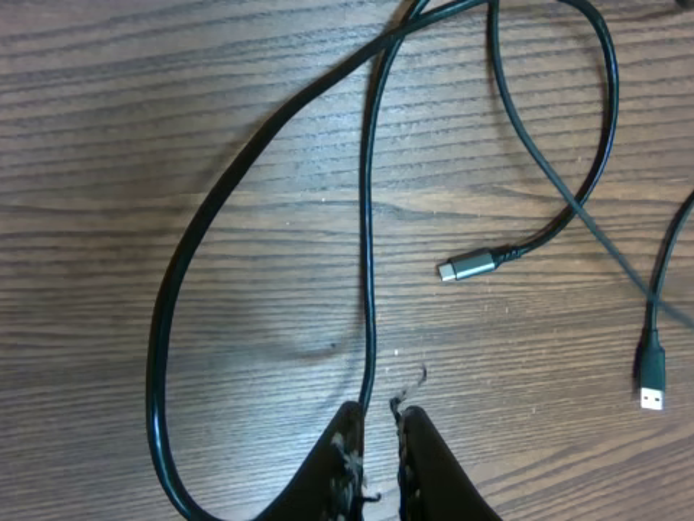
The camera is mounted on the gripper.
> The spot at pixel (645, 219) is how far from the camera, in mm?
approximately 251 mm
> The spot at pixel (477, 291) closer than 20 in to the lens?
yes
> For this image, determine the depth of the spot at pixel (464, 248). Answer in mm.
approximately 236 mm
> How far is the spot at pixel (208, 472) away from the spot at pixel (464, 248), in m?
approximately 0.171 m
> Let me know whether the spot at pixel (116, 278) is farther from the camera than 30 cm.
no
